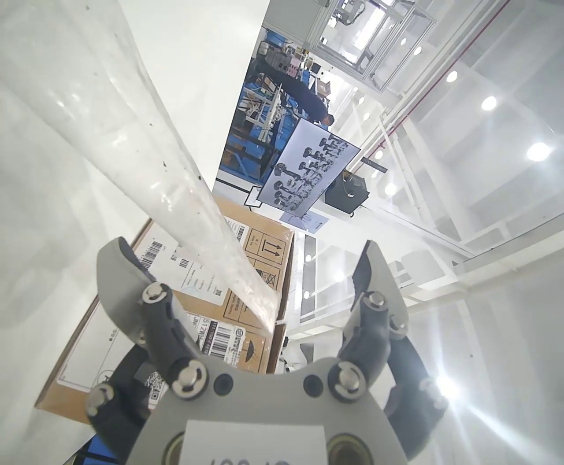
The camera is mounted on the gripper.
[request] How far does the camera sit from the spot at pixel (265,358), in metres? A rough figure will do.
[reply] Roughly 0.20 m.
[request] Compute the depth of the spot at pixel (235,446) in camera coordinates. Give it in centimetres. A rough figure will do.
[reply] Roughly 4 cm.
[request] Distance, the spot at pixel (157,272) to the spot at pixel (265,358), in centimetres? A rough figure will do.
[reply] Roughly 13 cm.
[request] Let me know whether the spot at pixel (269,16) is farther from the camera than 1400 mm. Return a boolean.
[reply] True
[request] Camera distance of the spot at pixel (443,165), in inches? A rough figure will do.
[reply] Roughly 164 in.
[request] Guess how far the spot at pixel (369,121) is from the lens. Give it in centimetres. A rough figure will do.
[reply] Roughly 519 cm.
